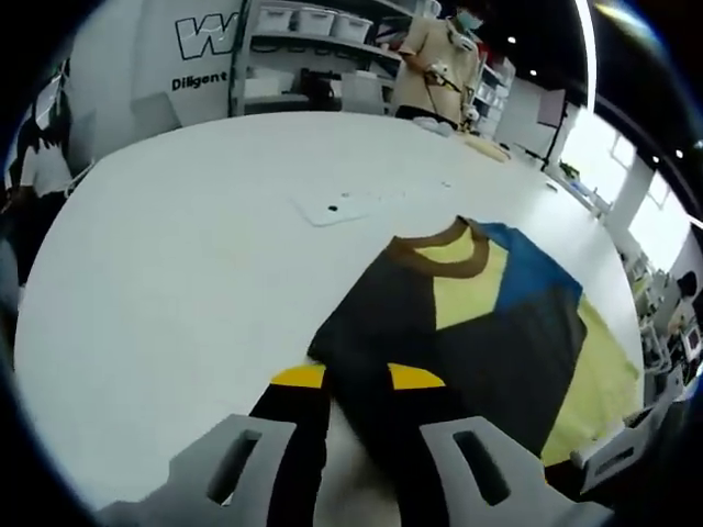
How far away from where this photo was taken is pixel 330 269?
0.582 ft

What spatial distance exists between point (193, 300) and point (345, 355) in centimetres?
11.0

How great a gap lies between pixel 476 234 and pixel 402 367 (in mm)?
211

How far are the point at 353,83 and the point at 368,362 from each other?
1970 millimetres

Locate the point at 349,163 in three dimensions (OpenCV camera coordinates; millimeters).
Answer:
(-11, -158, 342)

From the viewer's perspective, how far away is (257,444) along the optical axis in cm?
5.0

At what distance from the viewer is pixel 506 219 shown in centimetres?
32.7

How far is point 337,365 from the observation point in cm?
12.0

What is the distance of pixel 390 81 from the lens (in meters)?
1.93

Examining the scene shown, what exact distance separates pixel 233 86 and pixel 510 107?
183.36 inches

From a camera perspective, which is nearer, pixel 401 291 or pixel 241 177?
pixel 401 291

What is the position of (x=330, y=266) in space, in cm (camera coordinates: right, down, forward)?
(-2.1, 0.2, 17.9)

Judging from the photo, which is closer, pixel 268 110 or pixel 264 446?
pixel 264 446

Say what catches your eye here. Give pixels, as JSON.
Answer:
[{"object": "white wall", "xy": [143, 55]}]

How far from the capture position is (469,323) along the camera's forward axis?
0.518 feet

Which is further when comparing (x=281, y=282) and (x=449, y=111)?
(x=449, y=111)

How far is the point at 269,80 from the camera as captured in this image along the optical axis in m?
1.23

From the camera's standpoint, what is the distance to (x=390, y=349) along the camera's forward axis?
0.435ft
